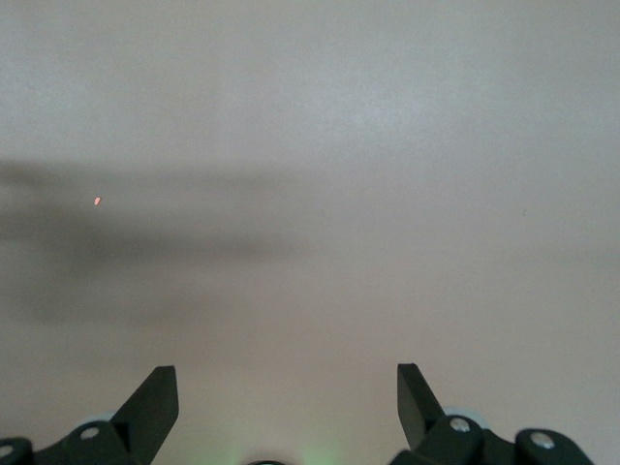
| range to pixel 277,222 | 573 millimetres |
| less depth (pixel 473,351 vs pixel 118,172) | pixel 118,172 |
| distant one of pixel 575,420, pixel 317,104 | pixel 575,420 |
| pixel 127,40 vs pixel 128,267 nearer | pixel 127,40 |
